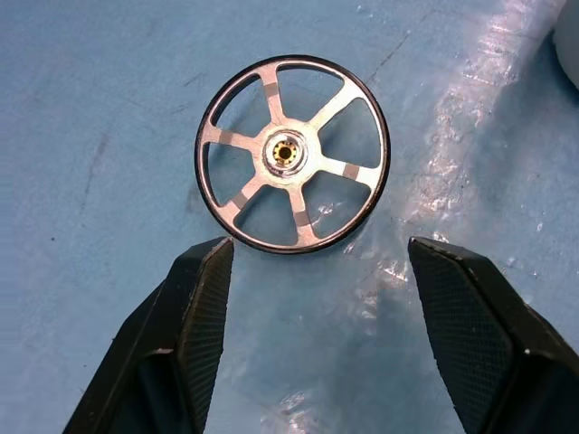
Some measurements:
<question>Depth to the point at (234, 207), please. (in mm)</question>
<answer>157</answer>
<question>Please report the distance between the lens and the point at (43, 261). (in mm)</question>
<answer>189</answer>
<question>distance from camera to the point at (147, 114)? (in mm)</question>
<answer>202</answer>
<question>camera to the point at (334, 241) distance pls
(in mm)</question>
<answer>147</answer>
